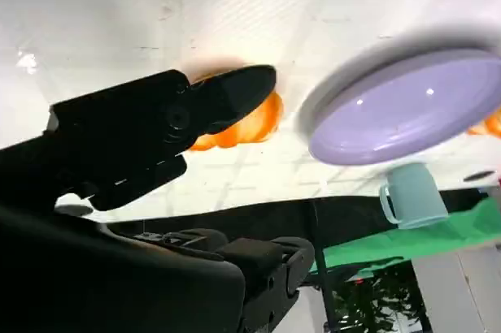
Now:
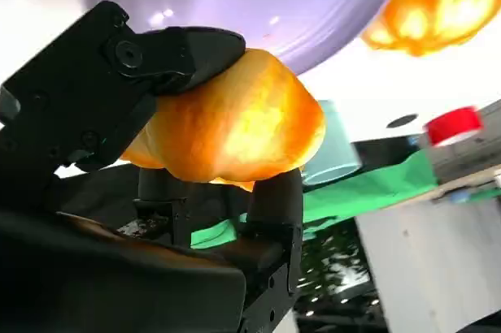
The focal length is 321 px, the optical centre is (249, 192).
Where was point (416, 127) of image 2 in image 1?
[490, 180]
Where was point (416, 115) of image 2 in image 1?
[492, 172]
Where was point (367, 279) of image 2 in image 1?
[419, 328]
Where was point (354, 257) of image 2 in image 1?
[405, 301]
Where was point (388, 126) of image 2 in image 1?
[464, 180]
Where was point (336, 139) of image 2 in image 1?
[428, 195]
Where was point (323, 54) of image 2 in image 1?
[436, 141]
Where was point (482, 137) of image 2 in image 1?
out of view
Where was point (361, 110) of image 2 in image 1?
[445, 169]
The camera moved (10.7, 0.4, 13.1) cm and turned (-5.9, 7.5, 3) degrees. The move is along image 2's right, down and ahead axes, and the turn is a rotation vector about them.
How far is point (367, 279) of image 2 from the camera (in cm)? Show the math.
Same point in image 1: (419, 328)
Lens distortion: small
With the camera's turn undone = (419, 328) rotated by (5.9, -7.5, -3) degrees = (369, 277)
Shift in x = 369 - 367 = 2 px, too small to triangulate
Depth by eye ~ 440.6 cm
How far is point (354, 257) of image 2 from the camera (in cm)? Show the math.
Same point in image 1: (405, 301)
Lens distortion: small
With the camera's turn undone = (405, 301) rotated by (5.9, -7.5, -3) degrees = (357, 254)
Shift in x = 357 - 354 = 3 px, too small to triangulate
Depth by eye ~ 437.4 cm
